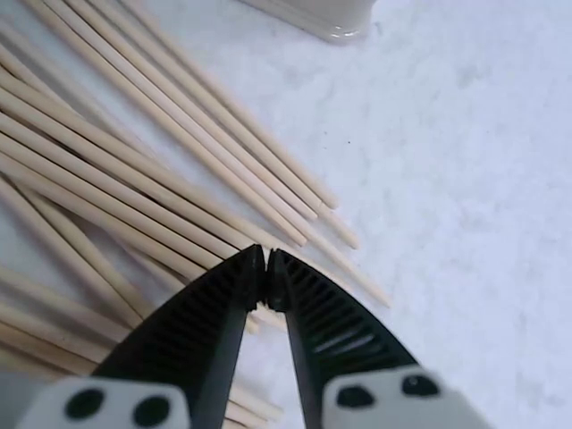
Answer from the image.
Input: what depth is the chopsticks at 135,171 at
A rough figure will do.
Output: Looks like 15 centimeters.
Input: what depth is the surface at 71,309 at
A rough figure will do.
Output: Looks like 14 centimeters.
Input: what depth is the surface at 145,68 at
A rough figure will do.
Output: Looks like 17 centimeters.
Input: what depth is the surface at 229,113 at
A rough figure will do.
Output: Looks like 17 centimeters.
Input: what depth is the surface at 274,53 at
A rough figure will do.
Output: Looks like 20 centimeters.
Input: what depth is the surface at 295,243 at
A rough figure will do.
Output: Looks like 17 centimeters.
